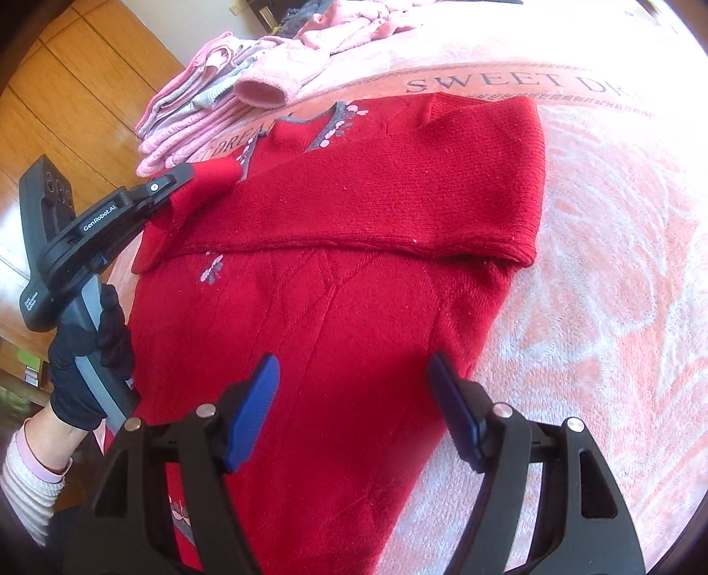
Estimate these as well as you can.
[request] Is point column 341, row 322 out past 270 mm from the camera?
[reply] No.
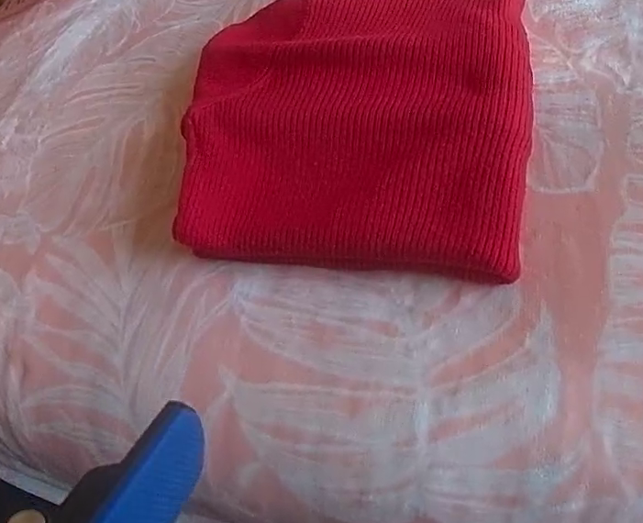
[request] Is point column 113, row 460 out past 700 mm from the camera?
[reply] No.
